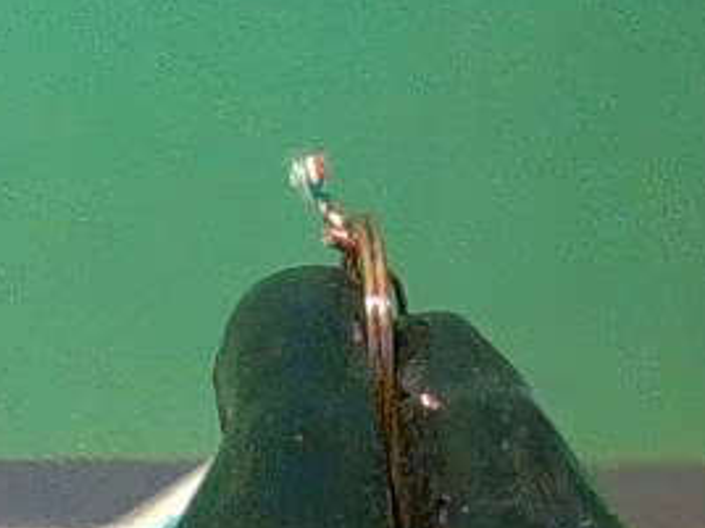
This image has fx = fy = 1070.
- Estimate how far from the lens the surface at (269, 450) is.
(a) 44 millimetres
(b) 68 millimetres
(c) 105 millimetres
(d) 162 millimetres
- (b)
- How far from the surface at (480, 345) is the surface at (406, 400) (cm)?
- 1.0 centimetres
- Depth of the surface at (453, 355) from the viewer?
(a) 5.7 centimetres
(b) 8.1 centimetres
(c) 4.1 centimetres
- (b)
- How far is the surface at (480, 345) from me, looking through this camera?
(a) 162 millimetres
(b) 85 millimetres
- (b)
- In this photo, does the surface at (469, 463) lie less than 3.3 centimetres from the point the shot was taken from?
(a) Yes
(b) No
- (b)
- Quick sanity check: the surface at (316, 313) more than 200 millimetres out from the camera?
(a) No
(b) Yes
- (a)
